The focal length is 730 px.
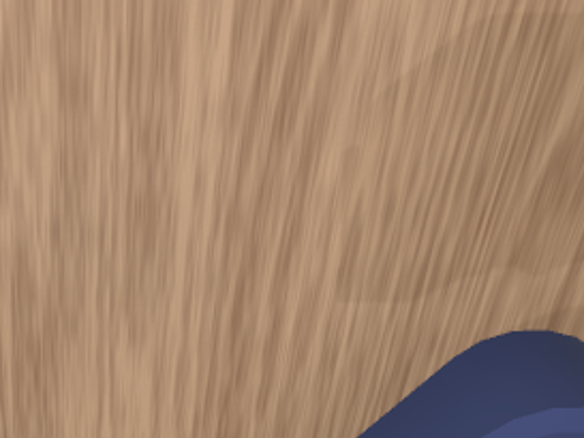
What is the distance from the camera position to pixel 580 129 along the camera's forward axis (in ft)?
0.59

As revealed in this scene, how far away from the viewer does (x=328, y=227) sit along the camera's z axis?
189mm

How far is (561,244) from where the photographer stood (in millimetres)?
191

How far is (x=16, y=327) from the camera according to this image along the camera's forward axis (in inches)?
7.91

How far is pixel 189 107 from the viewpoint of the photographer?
177 mm

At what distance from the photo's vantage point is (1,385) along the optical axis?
208 millimetres

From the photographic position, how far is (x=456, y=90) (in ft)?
0.58

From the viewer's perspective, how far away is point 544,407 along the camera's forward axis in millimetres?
169

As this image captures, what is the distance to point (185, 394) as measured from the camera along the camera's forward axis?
209mm
